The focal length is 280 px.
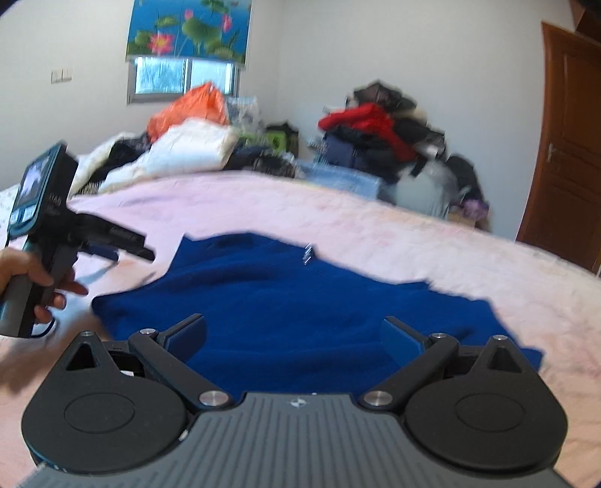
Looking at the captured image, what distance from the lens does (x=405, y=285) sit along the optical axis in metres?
0.363

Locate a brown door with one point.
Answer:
(564, 149)

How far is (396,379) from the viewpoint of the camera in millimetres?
64

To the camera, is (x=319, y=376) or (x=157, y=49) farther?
(x=157, y=49)

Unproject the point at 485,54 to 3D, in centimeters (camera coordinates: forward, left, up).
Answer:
(141.7, -148.1, 156.1)

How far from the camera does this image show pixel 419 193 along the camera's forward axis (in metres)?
1.683

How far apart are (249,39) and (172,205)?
2.655 m

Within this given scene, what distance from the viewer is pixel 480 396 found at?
0.049m

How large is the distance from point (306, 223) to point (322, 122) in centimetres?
170.3

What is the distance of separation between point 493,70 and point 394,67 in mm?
878

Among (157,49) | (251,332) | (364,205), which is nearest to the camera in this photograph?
(251,332)

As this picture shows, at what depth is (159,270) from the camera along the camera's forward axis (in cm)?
36.1

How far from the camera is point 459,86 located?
167.0cm

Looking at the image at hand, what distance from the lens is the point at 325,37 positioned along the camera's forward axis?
85.93 inches

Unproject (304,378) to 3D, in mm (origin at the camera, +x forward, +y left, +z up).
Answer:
(202, -4, -100)

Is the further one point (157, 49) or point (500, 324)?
point (157, 49)

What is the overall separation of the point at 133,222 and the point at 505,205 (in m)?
2.354

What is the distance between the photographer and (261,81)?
2589mm

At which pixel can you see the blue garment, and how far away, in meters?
(285, 293), 0.314 meters
